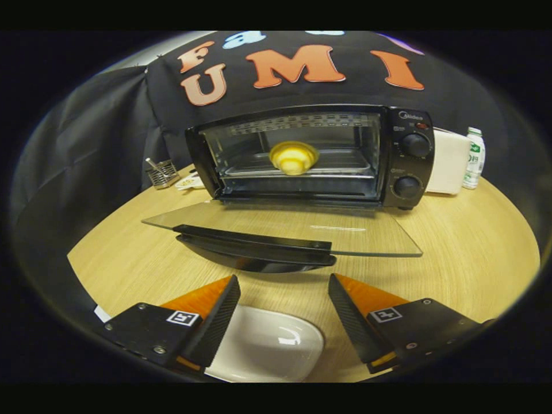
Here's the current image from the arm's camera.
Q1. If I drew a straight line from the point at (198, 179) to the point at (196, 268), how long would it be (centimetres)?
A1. ~43.1 cm

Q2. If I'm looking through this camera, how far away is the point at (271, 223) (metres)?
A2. 0.287 m, roughly.

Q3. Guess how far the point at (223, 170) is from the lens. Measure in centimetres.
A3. The camera is 32.6 cm from the point at (223, 170).

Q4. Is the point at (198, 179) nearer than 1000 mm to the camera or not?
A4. Yes

